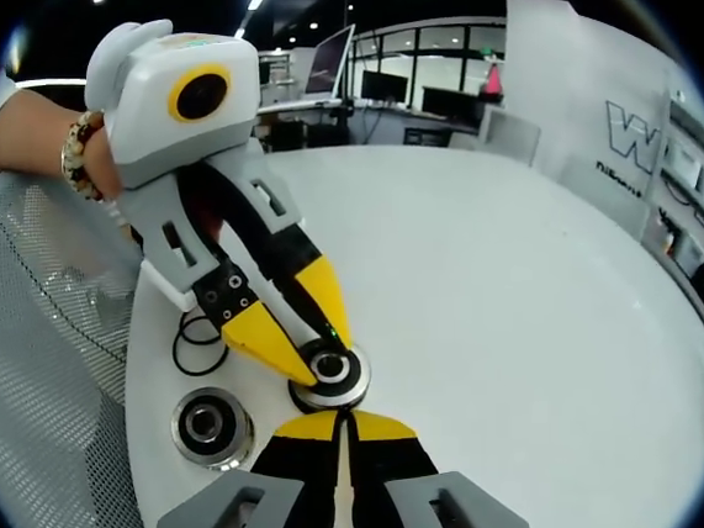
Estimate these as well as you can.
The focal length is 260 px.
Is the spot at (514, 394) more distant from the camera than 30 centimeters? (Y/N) N
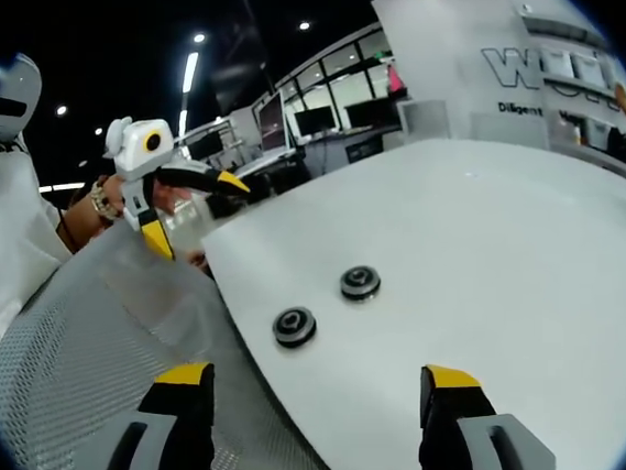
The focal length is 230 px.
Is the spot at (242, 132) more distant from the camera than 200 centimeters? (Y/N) Y
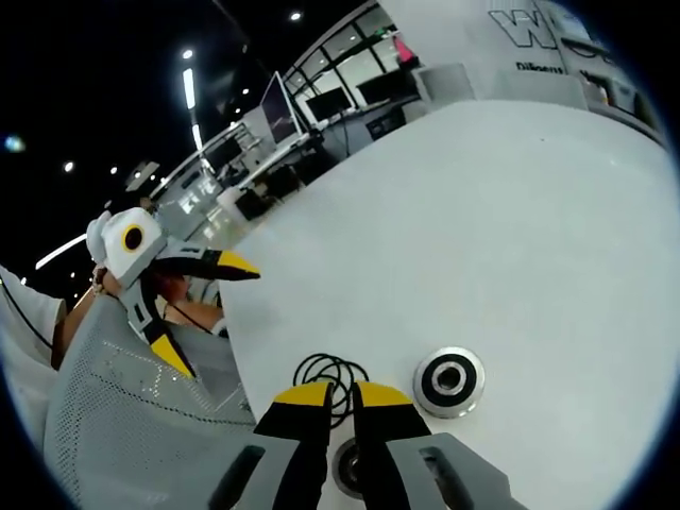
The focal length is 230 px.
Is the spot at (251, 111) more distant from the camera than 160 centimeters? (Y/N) Y
